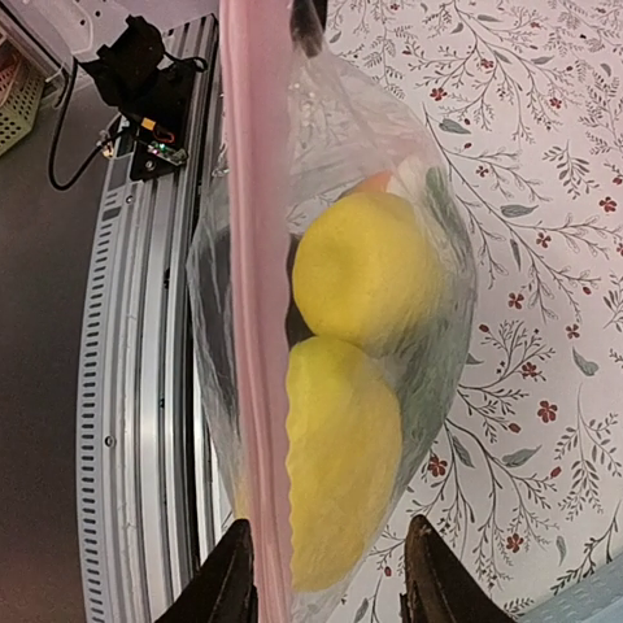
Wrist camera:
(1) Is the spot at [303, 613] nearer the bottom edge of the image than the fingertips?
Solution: yes
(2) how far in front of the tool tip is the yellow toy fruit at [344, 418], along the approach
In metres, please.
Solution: 0.06
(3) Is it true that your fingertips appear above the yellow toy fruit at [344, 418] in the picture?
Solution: no
